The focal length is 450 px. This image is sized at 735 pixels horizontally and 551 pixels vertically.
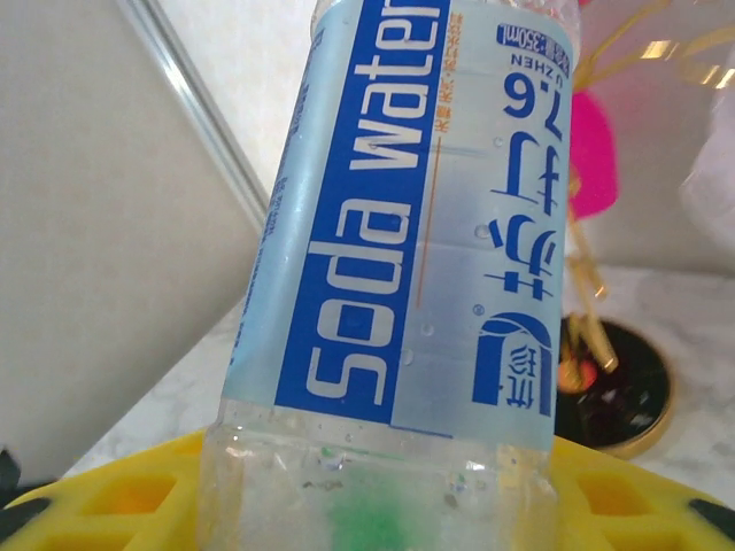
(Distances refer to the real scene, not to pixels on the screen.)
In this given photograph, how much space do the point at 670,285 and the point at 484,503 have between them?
510 mm

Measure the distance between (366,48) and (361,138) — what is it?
0.062 feet

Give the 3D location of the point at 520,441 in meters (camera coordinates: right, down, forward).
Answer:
(0.023, 0.024, 0.066)

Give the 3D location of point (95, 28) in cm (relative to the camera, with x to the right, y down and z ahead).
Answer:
(-38.8, -36.0, 64.0)

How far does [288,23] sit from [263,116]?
17.6cm

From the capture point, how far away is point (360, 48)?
0.082 metres

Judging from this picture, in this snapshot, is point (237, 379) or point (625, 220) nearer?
point (237, 379)

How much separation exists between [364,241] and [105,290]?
28.84 inches

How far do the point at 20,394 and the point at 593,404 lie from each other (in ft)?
2.322

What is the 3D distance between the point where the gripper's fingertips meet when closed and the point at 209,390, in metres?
0.584

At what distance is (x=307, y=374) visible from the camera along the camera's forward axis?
0.066m

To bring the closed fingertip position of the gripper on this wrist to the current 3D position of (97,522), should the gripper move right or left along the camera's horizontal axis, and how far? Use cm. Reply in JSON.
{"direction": "left", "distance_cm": 3.6}

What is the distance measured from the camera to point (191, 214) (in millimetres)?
783

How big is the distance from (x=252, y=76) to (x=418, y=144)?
667mm

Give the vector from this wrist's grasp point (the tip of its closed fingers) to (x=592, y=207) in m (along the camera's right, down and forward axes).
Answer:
(0.190, -0.097, 0.288)

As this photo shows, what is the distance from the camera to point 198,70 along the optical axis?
0.721 m

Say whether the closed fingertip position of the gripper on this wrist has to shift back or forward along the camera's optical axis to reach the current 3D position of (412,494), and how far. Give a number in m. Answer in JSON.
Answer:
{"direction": "back", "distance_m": 0.032}

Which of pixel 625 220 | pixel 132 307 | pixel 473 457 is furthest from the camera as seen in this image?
pixel 132 307

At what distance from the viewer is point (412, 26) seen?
8.2cm

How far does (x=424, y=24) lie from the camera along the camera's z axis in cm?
8.1

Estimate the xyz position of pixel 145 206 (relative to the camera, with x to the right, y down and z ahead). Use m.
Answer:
(-0.355, -0.117, 0.720)

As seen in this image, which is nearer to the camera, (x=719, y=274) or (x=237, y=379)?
(x=237, y=379)

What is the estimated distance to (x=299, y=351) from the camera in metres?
0.067

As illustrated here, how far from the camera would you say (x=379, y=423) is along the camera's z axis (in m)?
0.064

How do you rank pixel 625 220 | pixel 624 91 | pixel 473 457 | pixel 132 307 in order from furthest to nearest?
pixel 132 307, pixel 625 220, pixel 624 91, pixel 473 457

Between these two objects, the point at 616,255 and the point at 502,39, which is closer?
the point at 502,39

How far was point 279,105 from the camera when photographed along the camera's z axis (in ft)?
2.184
